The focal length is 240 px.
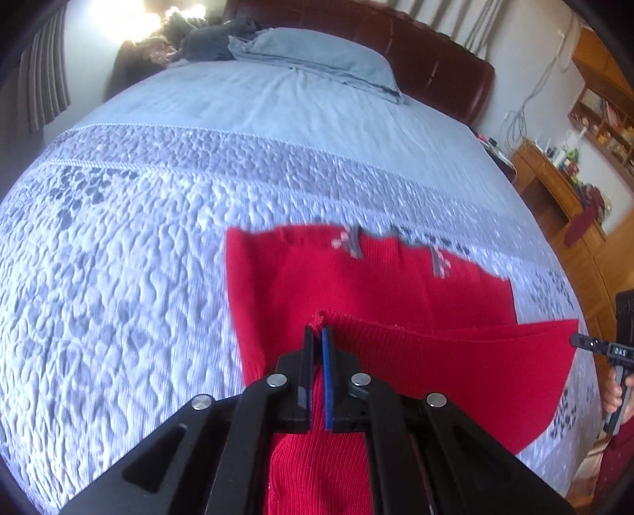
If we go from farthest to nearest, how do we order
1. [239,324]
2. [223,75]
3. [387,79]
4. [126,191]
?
[387,79] > [223,75] > [126,191] > [239,324]

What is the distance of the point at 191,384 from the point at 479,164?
110.3cm

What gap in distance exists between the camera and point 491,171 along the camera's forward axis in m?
0.774

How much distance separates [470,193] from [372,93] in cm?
61.9

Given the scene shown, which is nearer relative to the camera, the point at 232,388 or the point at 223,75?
the point at 232,388

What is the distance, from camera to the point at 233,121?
0.427 m

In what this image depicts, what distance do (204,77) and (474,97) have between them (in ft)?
5.605

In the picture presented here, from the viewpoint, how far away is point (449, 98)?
1.164m

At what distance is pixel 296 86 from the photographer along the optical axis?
2.096ft

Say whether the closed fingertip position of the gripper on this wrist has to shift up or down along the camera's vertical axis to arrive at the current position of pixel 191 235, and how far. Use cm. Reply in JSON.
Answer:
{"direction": "up", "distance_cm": 7.4}

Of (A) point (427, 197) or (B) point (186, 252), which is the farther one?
(A) point (427, 197)

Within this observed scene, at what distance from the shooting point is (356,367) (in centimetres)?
9.3

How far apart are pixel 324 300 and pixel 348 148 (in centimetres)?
38.5

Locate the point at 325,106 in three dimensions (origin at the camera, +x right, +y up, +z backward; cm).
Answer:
(2.8, 48.4, -60.3)

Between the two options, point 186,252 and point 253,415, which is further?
point 186,252

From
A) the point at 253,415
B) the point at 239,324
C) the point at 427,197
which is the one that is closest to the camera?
the point at 253,415

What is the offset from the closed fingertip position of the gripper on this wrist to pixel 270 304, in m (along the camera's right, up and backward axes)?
(-0.045, 0.000, -0.106)

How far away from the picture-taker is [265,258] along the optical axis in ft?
0.863

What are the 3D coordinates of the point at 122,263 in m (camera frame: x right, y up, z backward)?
(-0.212, 0.006, -0.203)

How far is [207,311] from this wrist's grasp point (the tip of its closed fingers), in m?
0.137

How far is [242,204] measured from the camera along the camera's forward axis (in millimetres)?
306

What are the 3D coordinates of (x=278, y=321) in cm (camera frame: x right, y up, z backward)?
(-3.6, -5.0, -23.0)

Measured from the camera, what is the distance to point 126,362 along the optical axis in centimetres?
15.7

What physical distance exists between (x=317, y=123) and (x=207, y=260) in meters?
0.468

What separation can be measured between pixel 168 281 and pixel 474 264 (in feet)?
1.581

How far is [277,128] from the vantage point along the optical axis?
455 mm

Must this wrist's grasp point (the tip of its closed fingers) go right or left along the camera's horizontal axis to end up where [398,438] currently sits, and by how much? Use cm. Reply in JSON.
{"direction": "right", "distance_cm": 2.3}
